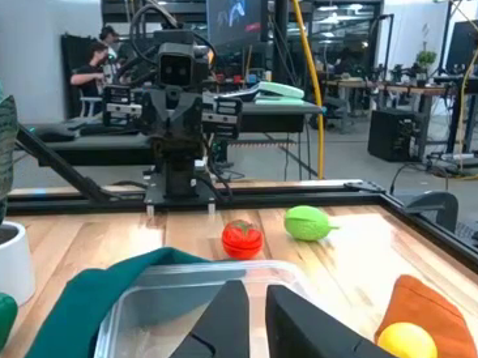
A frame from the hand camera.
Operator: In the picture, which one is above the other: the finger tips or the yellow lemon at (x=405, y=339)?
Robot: The finger tips.
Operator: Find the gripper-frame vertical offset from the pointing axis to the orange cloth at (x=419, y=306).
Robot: Down: 149 millimetres.
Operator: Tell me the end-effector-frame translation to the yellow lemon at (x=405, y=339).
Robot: Right: 147 millimetres / down: 145 millimetres / forward: 190 millimetres.
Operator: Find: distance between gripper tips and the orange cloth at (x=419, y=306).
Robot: About 344 millimetres.
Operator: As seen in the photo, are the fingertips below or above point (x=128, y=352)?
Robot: Above.
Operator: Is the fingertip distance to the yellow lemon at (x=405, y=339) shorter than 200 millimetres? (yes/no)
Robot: no
